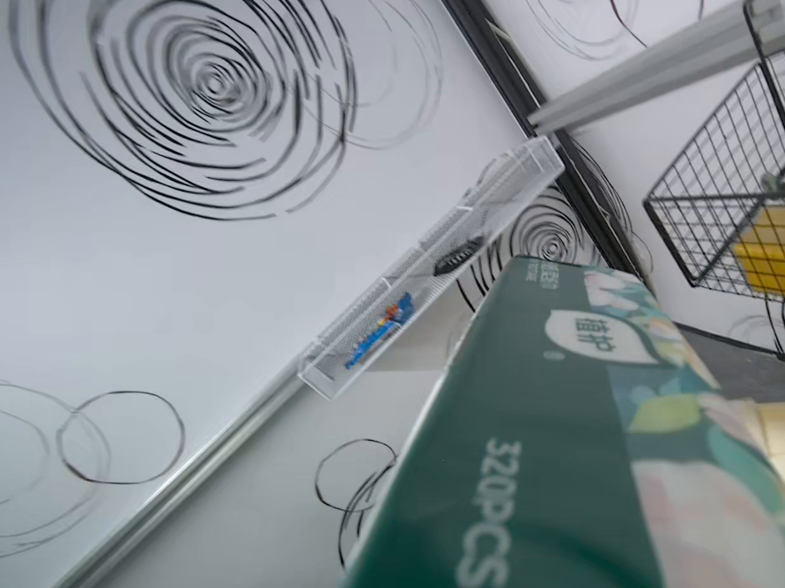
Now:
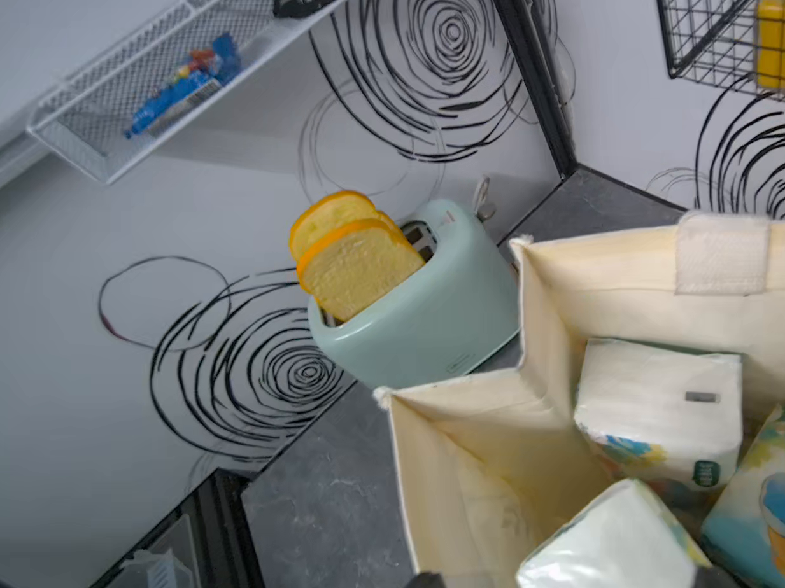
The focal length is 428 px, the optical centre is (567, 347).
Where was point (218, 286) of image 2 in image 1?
[389, 458]
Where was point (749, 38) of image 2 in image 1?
[734, 267]
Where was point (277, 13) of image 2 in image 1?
[436, 273]
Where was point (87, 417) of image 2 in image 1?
[298, 568]
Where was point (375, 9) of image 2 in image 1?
[498, 249]
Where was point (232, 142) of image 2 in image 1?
[404, 355]
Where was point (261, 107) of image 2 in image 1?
[423, 328]
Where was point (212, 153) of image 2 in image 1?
[392, 364]
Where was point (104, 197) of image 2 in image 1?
[328, 405]
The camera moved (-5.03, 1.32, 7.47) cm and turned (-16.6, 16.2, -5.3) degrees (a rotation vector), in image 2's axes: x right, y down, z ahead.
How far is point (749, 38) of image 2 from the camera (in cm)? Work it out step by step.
Match in image 1: (734, 267)
Lens distortion: small, but non-square pixels can throw off triangulation
Estimated depth ≈ 22.5 cm
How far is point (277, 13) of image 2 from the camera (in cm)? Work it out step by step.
Match in image 1: (436, 273)
Lens distortion: small, but non-square pixels can throw off triangulation
Estimated depth ≈ 39.9 cm
